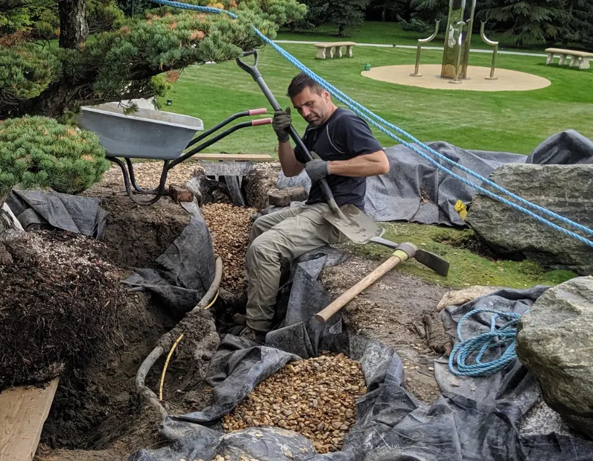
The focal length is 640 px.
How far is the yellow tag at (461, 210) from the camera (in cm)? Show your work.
Opposite edges: (456, 201), (466, 216)
True size ≈ 15.7 cm
Apparent size = √((466 - 456)² + (216 - 201)²) = 18 px
Depth = focal length · true size / apparent size = 640 · 15.7 / 18 = 558.2 cm
